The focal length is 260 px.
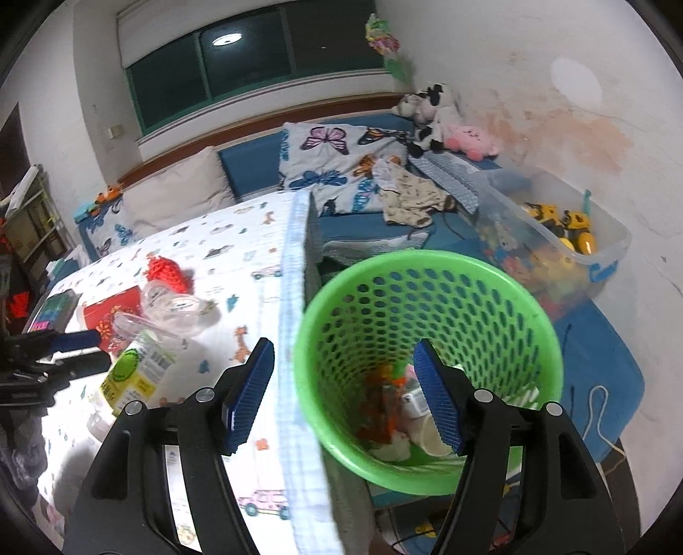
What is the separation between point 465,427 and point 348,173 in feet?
3.709

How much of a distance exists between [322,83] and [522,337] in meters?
1.963

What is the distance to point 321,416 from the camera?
18.4 centimetres

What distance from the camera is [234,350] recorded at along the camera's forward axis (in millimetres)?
265

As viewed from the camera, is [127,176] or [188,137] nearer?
[127,176]

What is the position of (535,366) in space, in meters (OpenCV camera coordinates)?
(0.207, 0.097, 0.215)

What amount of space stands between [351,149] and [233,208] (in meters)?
0.722

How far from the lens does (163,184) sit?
3.277 feet

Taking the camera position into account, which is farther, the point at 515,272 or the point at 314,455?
the point at 515,272

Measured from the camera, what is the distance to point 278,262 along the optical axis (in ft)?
1.213

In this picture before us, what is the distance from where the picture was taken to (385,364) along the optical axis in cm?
43.3

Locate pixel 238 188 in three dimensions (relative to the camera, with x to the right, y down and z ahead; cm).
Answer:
(-52.9, -43.8, 120.6)

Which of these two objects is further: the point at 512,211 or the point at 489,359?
the point at 512,211

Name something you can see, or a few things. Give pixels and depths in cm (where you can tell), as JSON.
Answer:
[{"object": "bottle", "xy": [136, 366], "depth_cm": 20.4}, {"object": "blue mat", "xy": [598, 341]}, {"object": "green mesh basket", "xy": [427, 255]}]

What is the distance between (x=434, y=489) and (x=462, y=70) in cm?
136.4

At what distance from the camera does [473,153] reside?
0.877 metres

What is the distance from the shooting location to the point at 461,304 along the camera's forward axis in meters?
0.333

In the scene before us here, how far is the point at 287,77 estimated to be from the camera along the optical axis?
1.534 m
